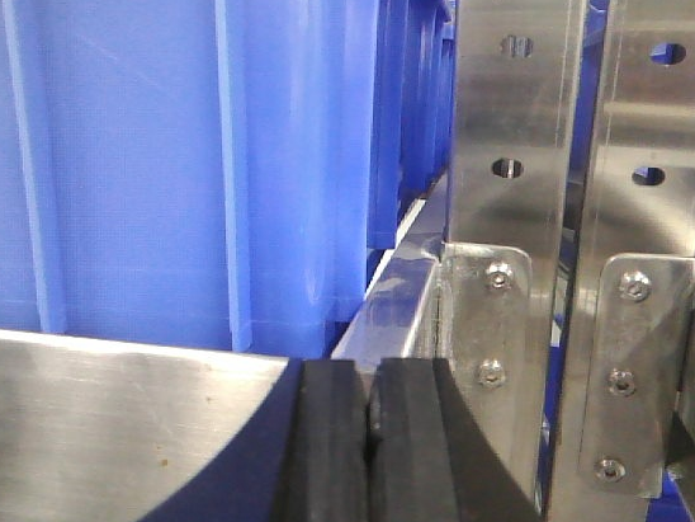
Q: If I drew a straight line from pixel (332, 282) to pixel (149, 476), how long would it be (cm)?
A: 9 centimeters
Q: camera to pixel (689, 445) distance pls
I need it in cm.
A: 29 centimeters
Q: Straight-line distance, pixel (246, 140) to pixel (55, 478) (cm)?
A: 13 centimeters
Q: How far away from the viewer does pixel (246, 140) sit (cm)?
A: 20 centimeters
Q: hey which is further back, pixel (55, 478) or pixel (481, 85)
A: pixel (481, 85)
Q: What is the depth value of pixel (149, 476) (cm)?
A: 20 centimeters
